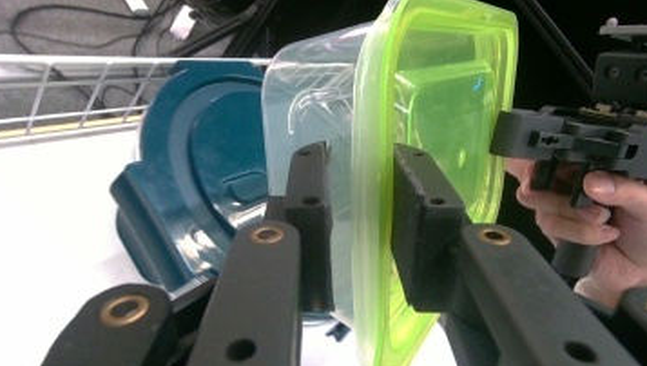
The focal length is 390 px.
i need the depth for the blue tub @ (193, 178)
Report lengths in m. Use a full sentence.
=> In this image, the depth of the blue tub @ (193, 178) is roughly 0.169 m.
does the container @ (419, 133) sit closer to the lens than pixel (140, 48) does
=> yep
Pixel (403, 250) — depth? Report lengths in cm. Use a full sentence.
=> Measured from the camera, pixel (403, 250) is 9.4 cm away.
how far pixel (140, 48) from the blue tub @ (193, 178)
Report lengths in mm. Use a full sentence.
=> The straight-line distance between pixel (140, 48) and the blue tub @ (193, 178) is 1647 mm.
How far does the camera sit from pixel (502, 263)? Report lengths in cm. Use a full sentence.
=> In camera coordinates, pixel (502, 263) has a depth of 6.8 cm.
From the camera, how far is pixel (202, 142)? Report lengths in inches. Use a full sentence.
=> Pixel (202, 142) lies at roughly 7.1 in from the camera.
